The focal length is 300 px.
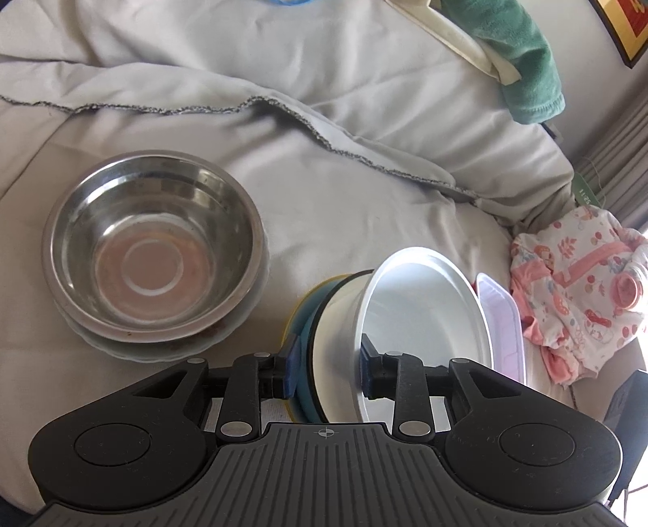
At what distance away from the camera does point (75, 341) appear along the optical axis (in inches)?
6.60

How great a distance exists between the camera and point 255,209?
235 mm

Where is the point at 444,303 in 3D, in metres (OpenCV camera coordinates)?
(0.084, 0.025, 0.201)

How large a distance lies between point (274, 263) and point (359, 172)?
24.4 cm

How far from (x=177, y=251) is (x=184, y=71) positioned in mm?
326

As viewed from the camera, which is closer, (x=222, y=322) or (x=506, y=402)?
(x=506, y=402)

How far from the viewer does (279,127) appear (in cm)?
41.6

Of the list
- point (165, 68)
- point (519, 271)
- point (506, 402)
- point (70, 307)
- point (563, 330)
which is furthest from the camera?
point (519, 271)

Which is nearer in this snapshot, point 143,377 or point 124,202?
point 143,377

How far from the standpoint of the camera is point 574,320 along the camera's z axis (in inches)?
17.57

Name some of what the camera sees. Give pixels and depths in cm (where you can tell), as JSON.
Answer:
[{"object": "white bowl", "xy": [425, 324], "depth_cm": 20.4}, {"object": "teal dish", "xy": [306, 367]}, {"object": "white tray", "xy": [504, 324], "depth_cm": 41.1}, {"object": "pink patterned cloth", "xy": [575, 292], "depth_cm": 50.9}, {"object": "pale scalloped plate", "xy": [162, 349], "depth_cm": 16.2}, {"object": "steel bowl", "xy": [154, 251], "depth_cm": 22.9}]

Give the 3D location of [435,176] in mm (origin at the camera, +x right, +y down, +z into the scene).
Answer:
(223, -183, 561)

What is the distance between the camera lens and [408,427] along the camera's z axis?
2.41 inches

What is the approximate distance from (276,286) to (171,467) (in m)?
0.233

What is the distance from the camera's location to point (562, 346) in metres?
0.440

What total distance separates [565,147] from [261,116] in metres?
1.093

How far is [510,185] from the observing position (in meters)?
0.633

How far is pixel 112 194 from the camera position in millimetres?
204
